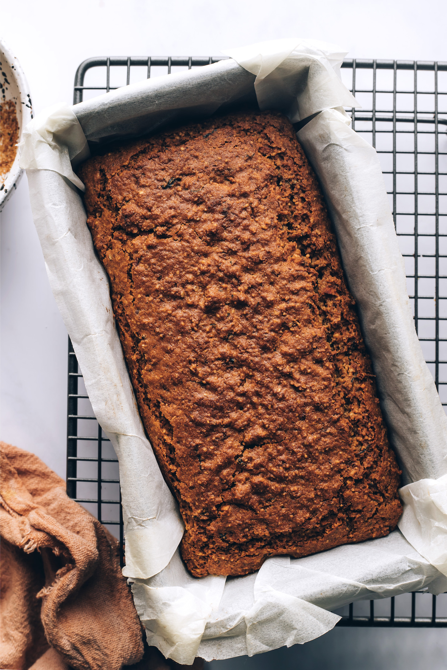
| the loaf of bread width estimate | 111 millimetres |
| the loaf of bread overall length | 210 millimetres |
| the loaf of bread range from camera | 280 millimetres |
